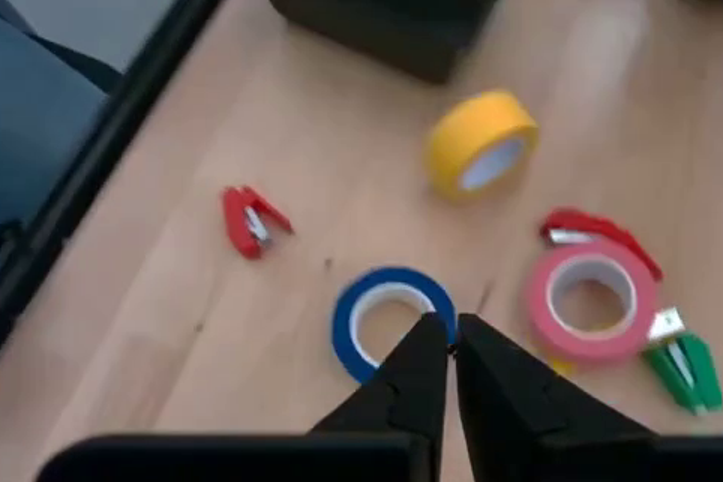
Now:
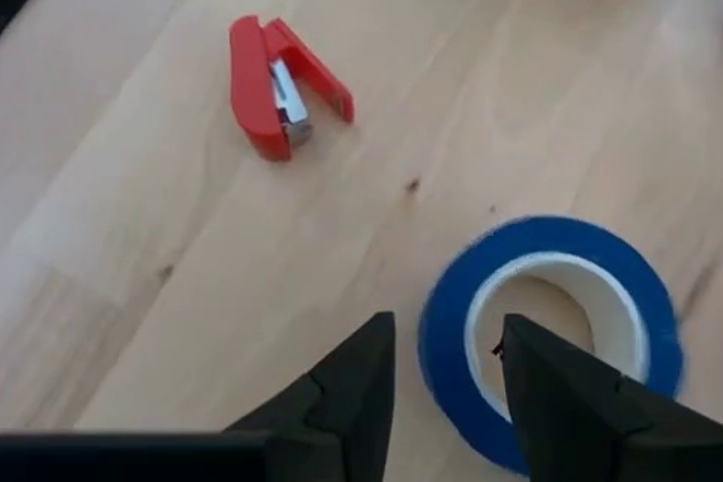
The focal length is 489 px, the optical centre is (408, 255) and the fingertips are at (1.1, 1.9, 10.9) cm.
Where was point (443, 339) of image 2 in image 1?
[341, 334]
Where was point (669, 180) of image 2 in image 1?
[468, 240]
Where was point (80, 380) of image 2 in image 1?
[159, 393]
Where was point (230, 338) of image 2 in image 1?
[238, 357]
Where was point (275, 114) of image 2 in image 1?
[250, 236]
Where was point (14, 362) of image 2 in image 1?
[120, 389]
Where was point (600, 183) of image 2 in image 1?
[432, 248]
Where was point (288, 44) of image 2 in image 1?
[254, 199]
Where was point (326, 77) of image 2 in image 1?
[275, 214]
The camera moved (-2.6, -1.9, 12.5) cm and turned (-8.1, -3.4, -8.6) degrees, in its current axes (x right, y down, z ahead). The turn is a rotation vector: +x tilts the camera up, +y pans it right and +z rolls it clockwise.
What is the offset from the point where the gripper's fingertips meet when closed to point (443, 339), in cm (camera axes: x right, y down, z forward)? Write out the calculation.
In image 1: (341, 334)
Lens distortion: small
Corrected for the turn = (341, 334) rotated by (8.1, 3.4, 8.6) degrees = (365, 256)
Shift in y = 256 - 339 = -83 px
Pixels from centre = 256 - 255 = 1 px
Depth = (focal length * move down - pixels from centre * move ahead) / shift = (489 * (-1.9) - 1 * 12.5) / (-83) = (-929.1 - 12.5) / (-83) = -941.6 / (-83) = 11.3 cm
Right of the camera = (x - centre x) * depth / focal length = (443 - 408) * 11.3 / 489 = 0.8 cm
Down from the camera = (y - centre y) * depth / focal length = (339 - 255) * 11.3 / 489 = 1.9 cm
From the fingertips = (right, down, depth) - fingertips = (0.8, 1.9, 11.3) - (1.1, 1.9, 10.9) = (-0.3, 0.0, 0.4) cm
Would the fingertips close on that exact spot? yes
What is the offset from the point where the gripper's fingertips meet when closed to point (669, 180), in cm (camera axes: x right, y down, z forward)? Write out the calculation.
In image 1: (468, 240)
Lens distortion: small
Corrected for the turn = (468, 240) rotated by (8.1, 3.4, 8.6) degrees = (506, 181)
Shift in x = 506 - 669 = -163 px
Pixels from centre = 506 - 408 = 98 px
Depth = (focal length * move right - pixels from centre * move ahead) / shift = (489 * (-2.6) - 98 * 12.5) / (-163) = (-1271.4 - 1225) / (-163) = -2496.4 / (-163) = 15.3 cm
Right of the camera = (x - centre x) * depth / focal length = (669 - 408) * 15.3 / 489 = 8.2 cm
Down from the camera = (y - centre y) * depth / focal length = (180 - 255) * 15.3 / 489 = -2.3 cm
From the fingertips = (right, down, depth) - fingertips = (8.2, -2.3, 15.3) - (1.1, 1.9, 10.9) = (7.1, -4.2, 4.4) cm
Would the fingertips close on that exact spot? no
